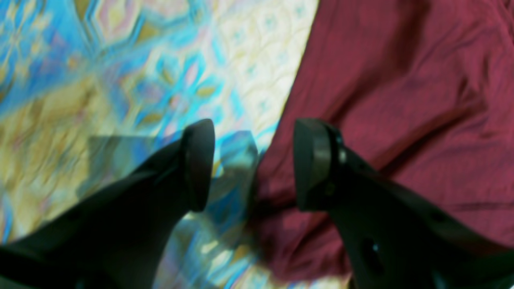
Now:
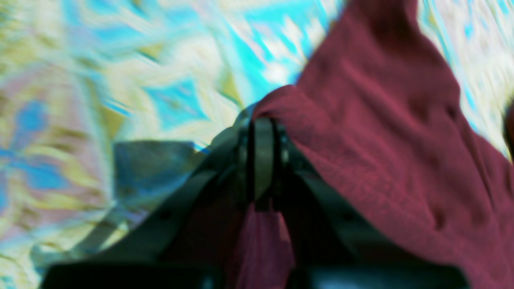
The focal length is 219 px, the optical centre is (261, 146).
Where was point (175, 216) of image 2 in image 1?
on the gripper
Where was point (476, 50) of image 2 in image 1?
out of view
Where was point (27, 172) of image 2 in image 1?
out of view
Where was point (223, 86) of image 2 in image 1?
out of view
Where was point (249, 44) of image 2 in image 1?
out of view
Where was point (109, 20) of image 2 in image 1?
out of view
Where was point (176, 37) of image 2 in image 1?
out of view
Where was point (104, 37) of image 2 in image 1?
out of view
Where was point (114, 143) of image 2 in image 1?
out of view
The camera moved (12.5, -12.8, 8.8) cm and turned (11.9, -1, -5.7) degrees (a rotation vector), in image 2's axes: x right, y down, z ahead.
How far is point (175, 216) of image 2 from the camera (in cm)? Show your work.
Match in image 1: it moves with the camera, so can't triangulate
Depth by eye ≈ 6.2 cm
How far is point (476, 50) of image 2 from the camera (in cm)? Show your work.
Match in image 1: out of view, so can't triangulate
Depth by eye ≈ 19.1 cm
